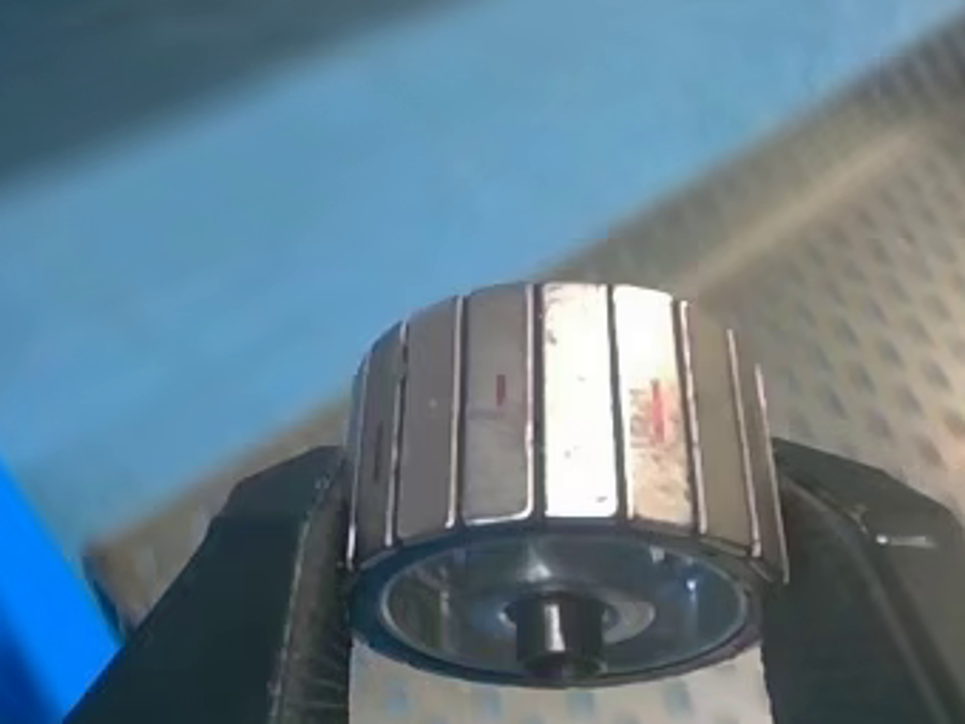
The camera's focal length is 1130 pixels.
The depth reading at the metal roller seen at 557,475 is 9 cm.
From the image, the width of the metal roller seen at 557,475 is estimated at 4 cm.
